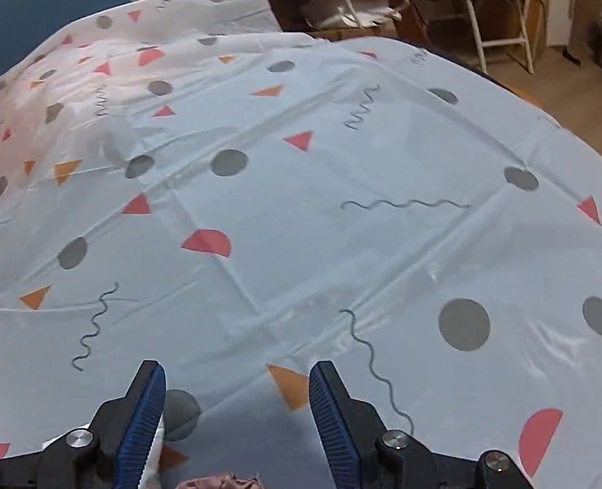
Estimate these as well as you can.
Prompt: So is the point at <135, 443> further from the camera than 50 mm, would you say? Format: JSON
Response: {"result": true}

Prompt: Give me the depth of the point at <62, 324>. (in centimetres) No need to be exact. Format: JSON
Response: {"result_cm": 22}

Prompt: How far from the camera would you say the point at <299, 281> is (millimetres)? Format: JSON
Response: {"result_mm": 218}

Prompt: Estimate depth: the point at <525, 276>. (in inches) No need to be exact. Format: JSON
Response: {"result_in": 8}

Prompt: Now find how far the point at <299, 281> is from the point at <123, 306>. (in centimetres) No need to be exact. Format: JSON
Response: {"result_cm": 12}

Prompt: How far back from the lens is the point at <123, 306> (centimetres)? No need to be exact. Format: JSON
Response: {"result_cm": 22}

